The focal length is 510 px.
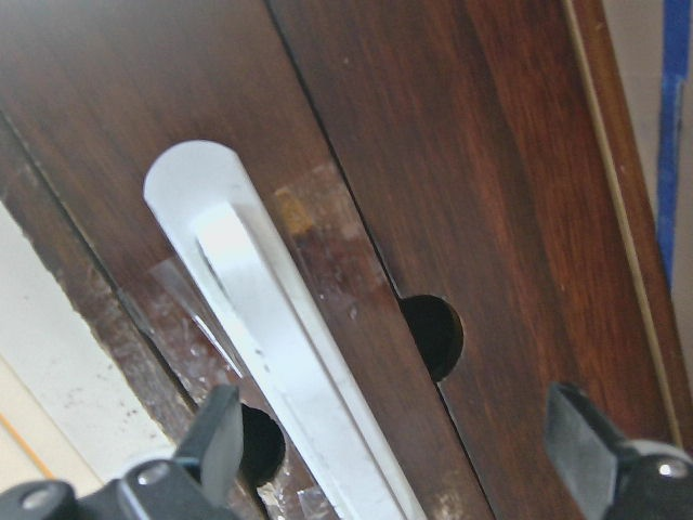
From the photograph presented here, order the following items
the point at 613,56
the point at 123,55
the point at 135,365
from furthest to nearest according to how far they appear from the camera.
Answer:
1. the point at 613,56
2. the point at 135,365
3. the point at 123,55

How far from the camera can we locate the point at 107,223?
0.150 meters

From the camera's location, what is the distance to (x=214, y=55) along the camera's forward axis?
0.148 metres

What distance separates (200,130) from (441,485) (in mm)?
165

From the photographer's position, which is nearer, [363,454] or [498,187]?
[363,454]

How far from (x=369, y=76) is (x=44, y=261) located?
0.113m

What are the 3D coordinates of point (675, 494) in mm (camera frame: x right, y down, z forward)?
(55, 41, 87)

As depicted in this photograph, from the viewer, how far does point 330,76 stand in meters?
0.159

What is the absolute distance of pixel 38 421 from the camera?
0.164 m

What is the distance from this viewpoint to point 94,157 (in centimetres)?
14.5

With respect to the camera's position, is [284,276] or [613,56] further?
[613,56]

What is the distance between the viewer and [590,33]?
0.179 meters

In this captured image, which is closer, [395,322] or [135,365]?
[135,365]

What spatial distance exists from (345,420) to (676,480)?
84mm

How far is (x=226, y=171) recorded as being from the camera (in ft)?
0.499

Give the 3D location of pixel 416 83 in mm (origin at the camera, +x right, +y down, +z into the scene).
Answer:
(20, -58, 167)

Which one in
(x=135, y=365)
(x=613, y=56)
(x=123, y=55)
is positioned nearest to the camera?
(x=123, y=55)

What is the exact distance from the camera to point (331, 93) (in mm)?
160

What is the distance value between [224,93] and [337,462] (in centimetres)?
11.4

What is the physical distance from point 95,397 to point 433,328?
12.1cm

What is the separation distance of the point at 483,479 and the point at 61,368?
0.168 m

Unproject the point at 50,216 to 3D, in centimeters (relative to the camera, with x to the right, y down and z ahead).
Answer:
(-8.7, -1.2, 14.5)

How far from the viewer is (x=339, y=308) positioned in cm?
17.7
